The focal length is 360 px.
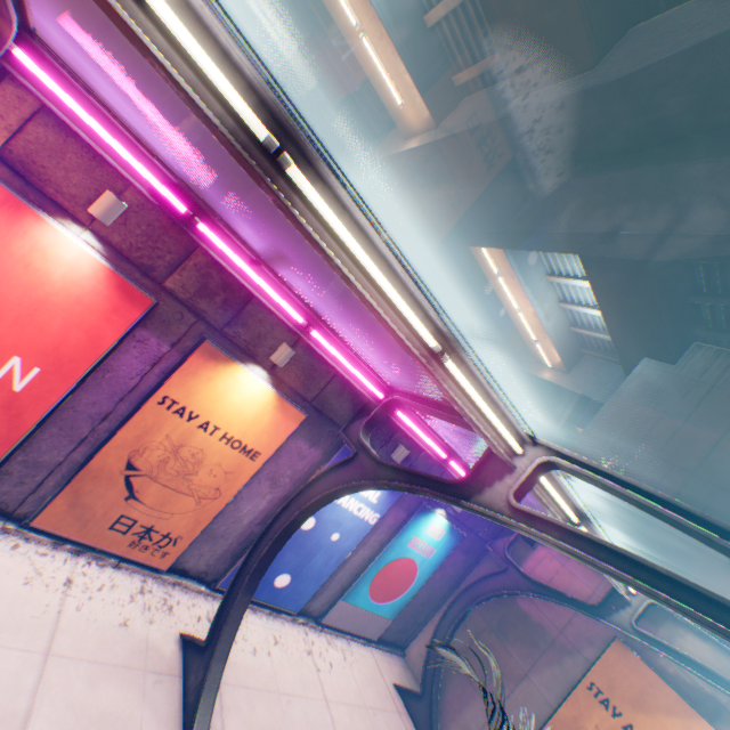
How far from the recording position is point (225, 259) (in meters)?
5.46

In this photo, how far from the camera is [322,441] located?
845 centimetres

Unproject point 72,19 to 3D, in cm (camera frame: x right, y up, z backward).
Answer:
(-377, 445, -471)

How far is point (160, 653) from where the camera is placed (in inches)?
252

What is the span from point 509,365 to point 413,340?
21526 mm

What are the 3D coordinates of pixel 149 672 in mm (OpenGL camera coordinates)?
(-3539, -5060, -6008)

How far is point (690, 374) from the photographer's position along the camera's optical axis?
12.4m

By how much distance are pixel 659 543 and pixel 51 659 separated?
13762 millimetres

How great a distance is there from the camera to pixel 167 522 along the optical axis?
24.0ft

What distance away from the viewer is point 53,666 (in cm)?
512

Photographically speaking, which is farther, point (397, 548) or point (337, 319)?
point (397, 548)

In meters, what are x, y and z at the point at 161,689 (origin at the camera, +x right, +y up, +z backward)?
(-3.31, -5.27, -5.93)

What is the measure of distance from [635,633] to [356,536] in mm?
6816

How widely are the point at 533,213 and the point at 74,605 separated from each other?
12.9 m

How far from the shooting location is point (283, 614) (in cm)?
951

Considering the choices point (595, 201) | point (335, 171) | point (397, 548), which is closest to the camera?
point (595, 201)

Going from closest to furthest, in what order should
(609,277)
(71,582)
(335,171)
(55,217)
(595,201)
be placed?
1. (55,217)
2. (71,582)
3. (595,201)
4. (609,277)
5. (335,171)

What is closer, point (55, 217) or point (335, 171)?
point (55, 217)

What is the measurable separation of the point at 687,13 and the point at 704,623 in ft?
31.5

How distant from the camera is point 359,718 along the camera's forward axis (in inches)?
342

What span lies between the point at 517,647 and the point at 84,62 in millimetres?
16077

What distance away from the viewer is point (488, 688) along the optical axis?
35.0 feet

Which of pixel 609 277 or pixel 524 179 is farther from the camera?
pixel 609 277
